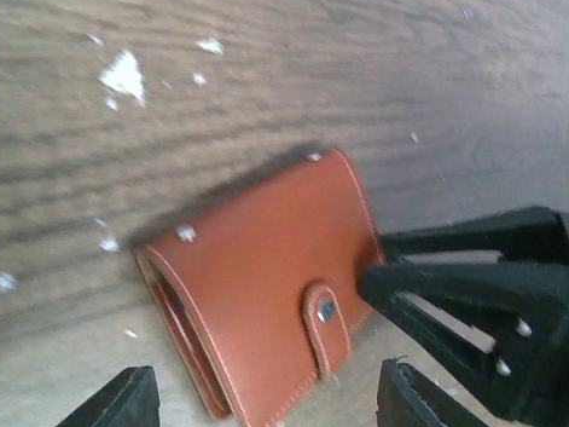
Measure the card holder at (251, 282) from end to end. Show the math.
Real size ≈ 8.0 cm
Edges: (232, 198), (327, 376)
Apparent size = sqrt((327 - 232)^2 + (376 - 198)^2) = 202 px
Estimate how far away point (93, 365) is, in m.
0.148
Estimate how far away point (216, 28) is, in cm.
19.3
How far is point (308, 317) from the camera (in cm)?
18.1
